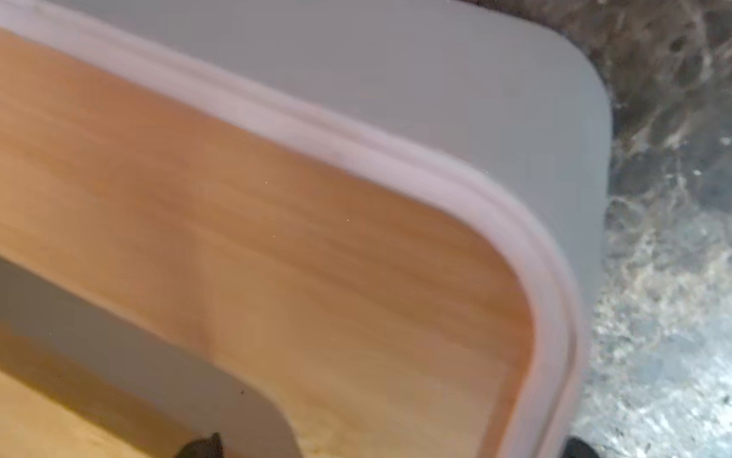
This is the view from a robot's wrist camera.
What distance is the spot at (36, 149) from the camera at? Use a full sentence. The spot at (36, 149) lies at roughly 84 mm from the camera.
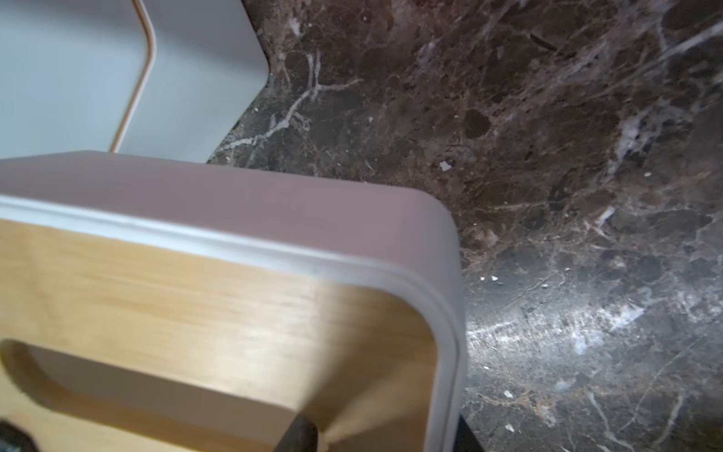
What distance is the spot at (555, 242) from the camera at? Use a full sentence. The spot at (555, 242) lies at roughly 179 mm from the camera.
